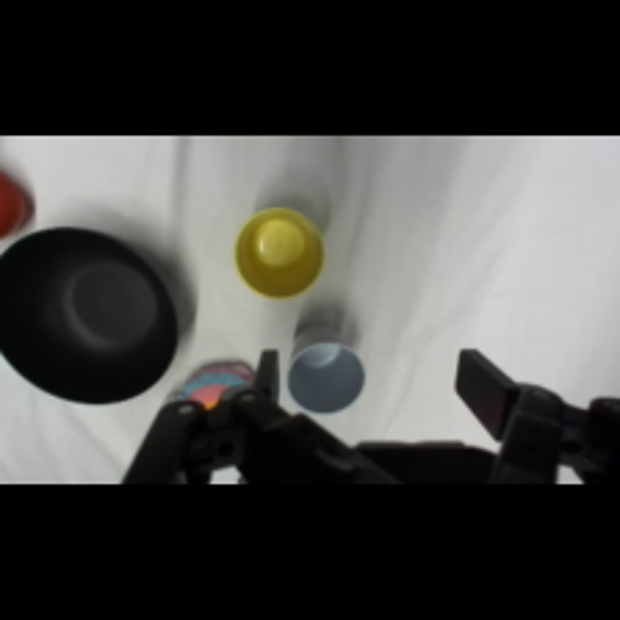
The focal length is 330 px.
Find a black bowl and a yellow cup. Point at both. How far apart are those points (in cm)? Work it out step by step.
Black bowl: at (84, 319), depth ≈ 36.8 cm
Yellow cup: at (280, 253), depth ≈ 36.3 cm
Gap across the image ≈ 22.8 cm
Depth gap = 36.8 - 36.3 = 0.5 cm
Straight-line distance = √(gap across the image² + depth gap²) = √(22.8² + 0.5²) = 22.8 cm
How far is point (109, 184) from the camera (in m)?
0.336
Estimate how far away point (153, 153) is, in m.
0.331
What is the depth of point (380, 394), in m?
0.426
